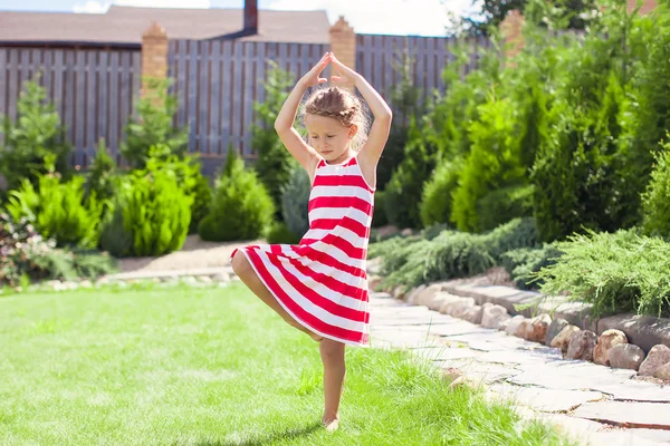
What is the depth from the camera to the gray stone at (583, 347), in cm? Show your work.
Edges: (568, 344), (595, 344)
True span parallel to the image plane: about 13.8 cm
Apparent span = 595 - 568 = 27 px
Focal length: about 760 px
Distance from the camera = focal length * true span / apparent span = 760 * 13.8 / 27 = 388.4 cm
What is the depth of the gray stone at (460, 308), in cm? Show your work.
Edges: (451, 316), (472, 298)
True span parallel to the image plane: about 20.4 cm
Apparent span = sqrt((472 - 451)^2 + (316 - 298)^2) = 28 px
Distance from the camera = focal length * true span / apparent span = 760 * 20.4 / 28 = 553.7 cm
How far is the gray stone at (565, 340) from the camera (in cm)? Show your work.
Edges: (577, 327), (561, 353)
True span parallel to the image plane: about 16.4 cm
Apparent span = sqrt((577 - 561)^2 + (353 - 327)^2) = 31 px
Distance from the camera = focal length * true span / apparent span = 760 * 16.4 / 31 = 402.1 cm
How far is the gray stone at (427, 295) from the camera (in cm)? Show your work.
Edges: (437, 284), (418, 304)
True span parallel to the image plane: about 23.1 cm
Apparent span = sqrt((437 - 418)^2 + (304 - 284)^2) = 28 px
Distance from the camera = focal length * true span / apparent span = 760 * 23.1 / 28 = 627.0 cm
